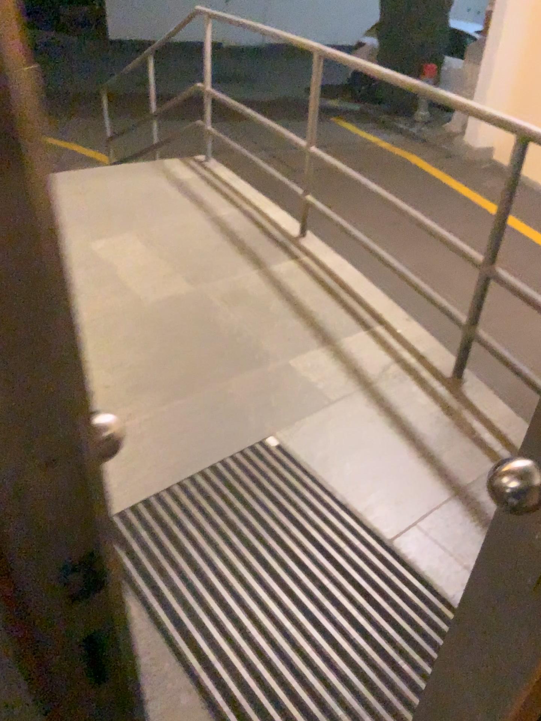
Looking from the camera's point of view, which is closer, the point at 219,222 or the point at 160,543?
the point at 160,543

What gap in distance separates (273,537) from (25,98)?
1.59 meters

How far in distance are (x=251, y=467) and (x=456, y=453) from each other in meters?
0.68

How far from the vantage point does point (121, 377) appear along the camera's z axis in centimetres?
221

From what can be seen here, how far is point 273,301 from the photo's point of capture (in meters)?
2.75

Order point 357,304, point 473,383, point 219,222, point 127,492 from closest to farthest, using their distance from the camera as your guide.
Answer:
1. point 127,492
2. point 473,383
3. point 357,304
4. point 219,222

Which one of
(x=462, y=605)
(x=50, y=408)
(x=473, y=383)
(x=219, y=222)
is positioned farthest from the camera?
(x=219, y=222)

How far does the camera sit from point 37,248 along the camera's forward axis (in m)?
0.27

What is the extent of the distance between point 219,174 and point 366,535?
2.96 m

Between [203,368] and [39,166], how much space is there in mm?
2065

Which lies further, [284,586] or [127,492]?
[127,492]

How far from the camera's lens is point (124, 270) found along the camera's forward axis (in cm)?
292

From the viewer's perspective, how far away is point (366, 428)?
6.78 feet

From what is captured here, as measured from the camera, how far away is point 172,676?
4.46 ft

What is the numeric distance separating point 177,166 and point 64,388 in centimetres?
412

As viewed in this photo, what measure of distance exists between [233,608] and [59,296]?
138cm

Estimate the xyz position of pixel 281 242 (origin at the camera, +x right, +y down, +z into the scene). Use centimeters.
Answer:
(7, -60, 327)

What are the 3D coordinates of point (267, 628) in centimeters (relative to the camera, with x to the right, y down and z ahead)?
(0, 67, 147)

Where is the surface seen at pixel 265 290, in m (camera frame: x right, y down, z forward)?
(-0.02, -0.29, 2.83)

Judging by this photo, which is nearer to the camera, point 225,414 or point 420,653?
point 420,653

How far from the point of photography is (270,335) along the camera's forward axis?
252cm

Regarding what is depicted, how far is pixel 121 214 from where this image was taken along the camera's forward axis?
349 centimetres

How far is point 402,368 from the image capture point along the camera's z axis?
235 centimetres
